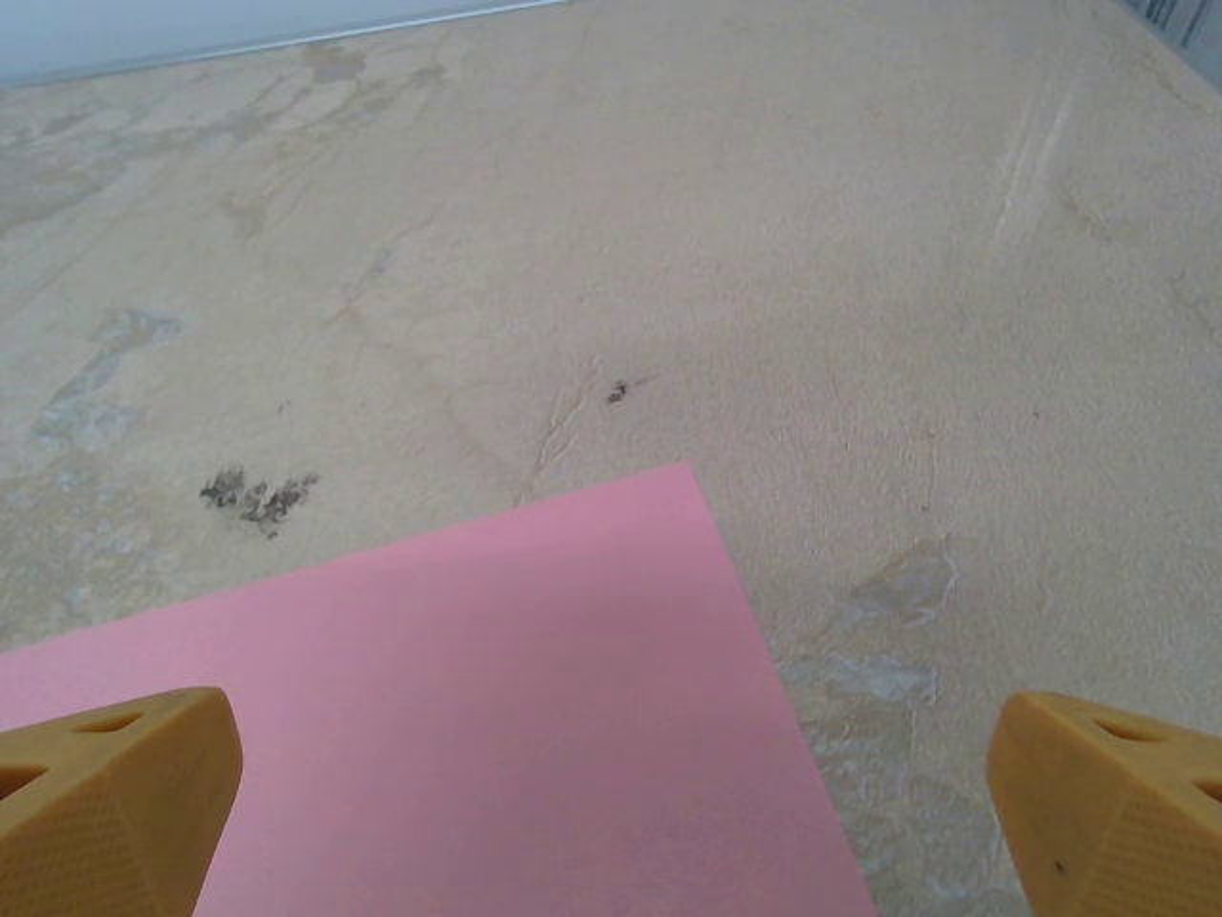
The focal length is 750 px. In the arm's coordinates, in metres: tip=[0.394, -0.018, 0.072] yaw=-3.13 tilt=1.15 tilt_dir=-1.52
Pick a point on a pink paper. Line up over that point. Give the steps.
Pink paper: at (524, 711)
Where the gripper would land: (642, 834)
Error right in the image ≈ -0.024 m
Error up in the image ≈ 0.024 m
Image right, in the arm's axes = (cos(yaw), sin(yaw)) = (cos(-3.13), sin(-3.13)) = (-1.000, -0.012)
Image up, in the arm's axes = (-sin(yaw), cos(yaw)) = (0.012, -1.000)
Move = error right · image right + error up · image up = -0.024 · (-1.000, -0.012) + 0.024 · (0.012, -1.000) = (0.024, -0.024) m
New position = tip + move = (0.394, -0.018) + (0.024, -0.024) = (0.418, -0.042) m
Length of the move = √(0.024² + (-0.024)²) = 0.034 m
Lined up before moving (within 0.02 m)? 0.034 ≥ 0.02, so no
